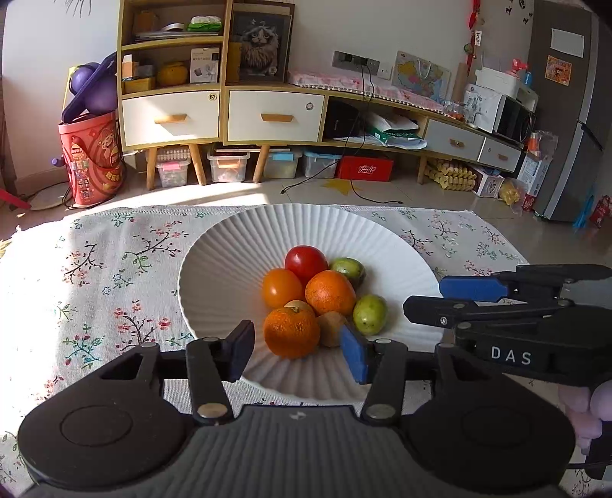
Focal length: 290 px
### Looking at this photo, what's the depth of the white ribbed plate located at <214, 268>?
22.0 centimeters.

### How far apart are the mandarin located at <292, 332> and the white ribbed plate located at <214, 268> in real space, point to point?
9.0 centimeters.

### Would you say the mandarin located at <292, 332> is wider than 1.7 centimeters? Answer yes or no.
Yes.

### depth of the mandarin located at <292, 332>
16.7 centimeters.

